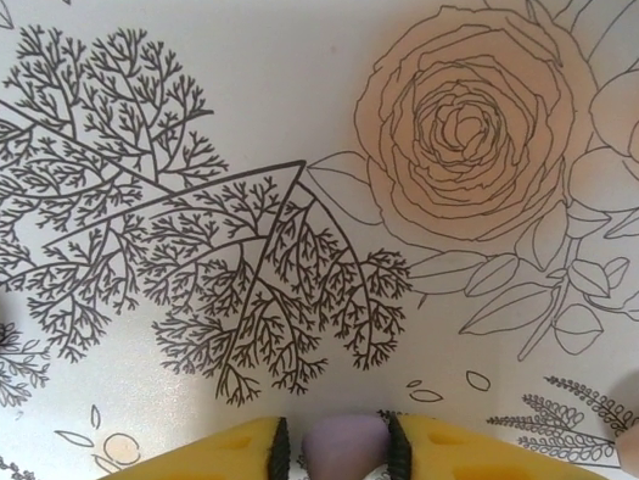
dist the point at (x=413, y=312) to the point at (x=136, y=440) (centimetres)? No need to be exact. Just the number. 6
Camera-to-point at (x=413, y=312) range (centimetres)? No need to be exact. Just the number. 9
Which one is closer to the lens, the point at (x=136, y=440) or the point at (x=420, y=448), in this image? point at (x=420, y=448)
